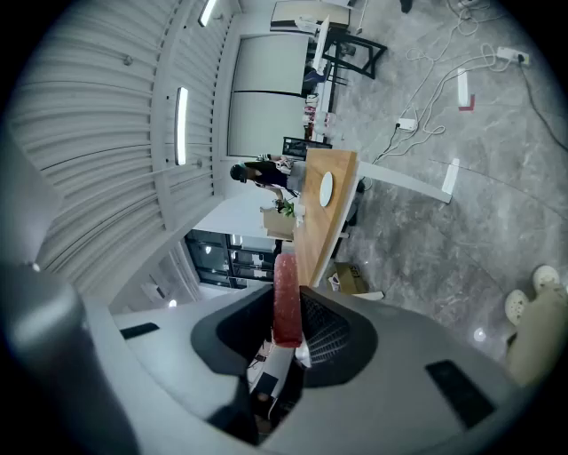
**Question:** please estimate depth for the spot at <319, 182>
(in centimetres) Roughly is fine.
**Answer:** Approximately 74 centimetres.

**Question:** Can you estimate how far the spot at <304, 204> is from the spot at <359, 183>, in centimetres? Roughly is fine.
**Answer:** approx 96 centimetres

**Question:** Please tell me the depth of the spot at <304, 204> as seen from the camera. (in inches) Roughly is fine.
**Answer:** Approximately 43 inches.

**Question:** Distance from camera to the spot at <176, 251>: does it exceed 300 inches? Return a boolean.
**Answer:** false

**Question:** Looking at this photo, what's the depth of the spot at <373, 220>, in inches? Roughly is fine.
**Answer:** I'd say 50 inches.

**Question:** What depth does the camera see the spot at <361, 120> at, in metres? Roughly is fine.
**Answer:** It's 1.44 metres away.

